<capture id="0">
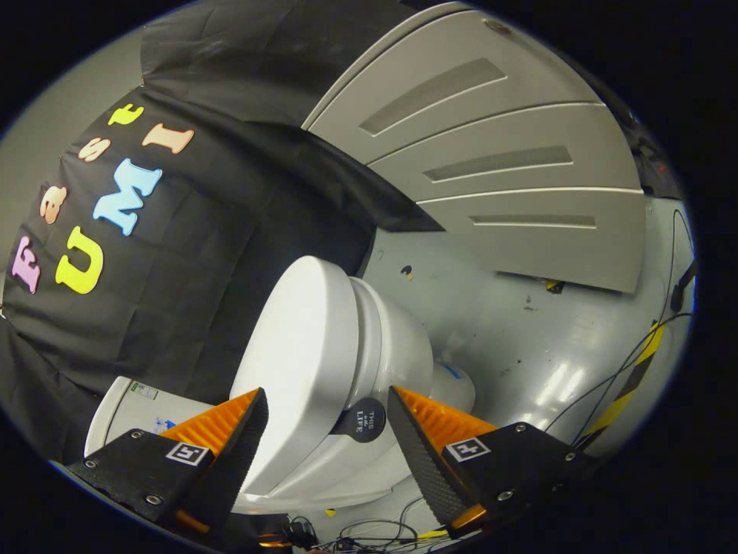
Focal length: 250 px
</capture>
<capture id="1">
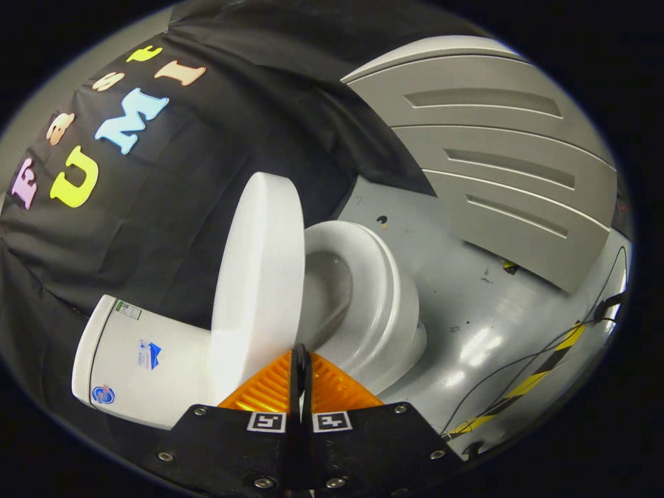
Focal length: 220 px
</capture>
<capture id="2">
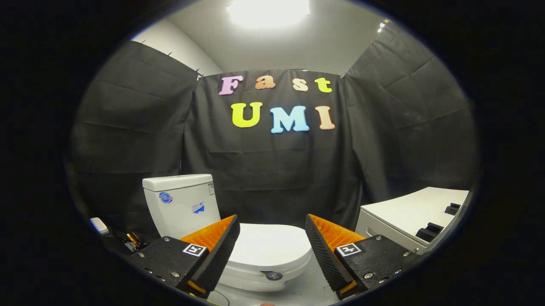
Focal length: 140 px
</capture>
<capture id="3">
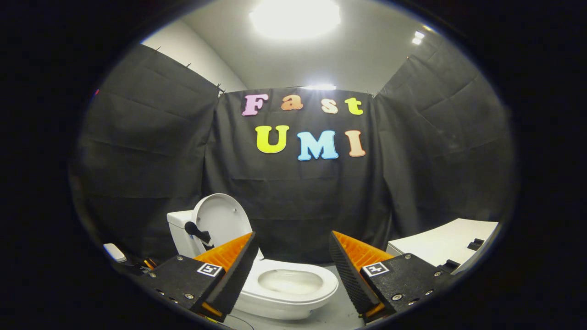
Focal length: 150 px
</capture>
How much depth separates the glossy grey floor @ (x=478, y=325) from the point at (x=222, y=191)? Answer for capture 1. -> 480 mm.
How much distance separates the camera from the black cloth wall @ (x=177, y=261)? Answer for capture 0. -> 888 mm.
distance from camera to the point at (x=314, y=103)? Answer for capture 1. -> 865 mm.
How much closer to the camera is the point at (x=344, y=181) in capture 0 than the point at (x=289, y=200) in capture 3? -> 227 mm.
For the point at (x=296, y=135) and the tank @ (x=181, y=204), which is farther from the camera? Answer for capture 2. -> The point at (x=296, y=135).
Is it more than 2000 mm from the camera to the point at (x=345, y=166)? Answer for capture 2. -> Nope.
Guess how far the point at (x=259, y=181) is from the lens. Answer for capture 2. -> 1263 mm.
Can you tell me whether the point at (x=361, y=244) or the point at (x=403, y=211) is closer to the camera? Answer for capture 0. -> The point at (x=403, y=211).
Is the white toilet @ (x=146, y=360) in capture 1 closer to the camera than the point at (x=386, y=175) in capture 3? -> Yep.
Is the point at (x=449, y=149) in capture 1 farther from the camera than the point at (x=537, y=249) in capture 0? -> Nope.
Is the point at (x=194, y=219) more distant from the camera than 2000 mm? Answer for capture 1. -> Nope.
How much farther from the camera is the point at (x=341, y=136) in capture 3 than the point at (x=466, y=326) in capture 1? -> 858 mm.
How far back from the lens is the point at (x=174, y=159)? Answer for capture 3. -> 952 mm.
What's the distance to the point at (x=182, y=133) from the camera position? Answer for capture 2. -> 1254 mm.
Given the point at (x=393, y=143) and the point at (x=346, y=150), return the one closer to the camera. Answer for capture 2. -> The point at (x=393, y=143).
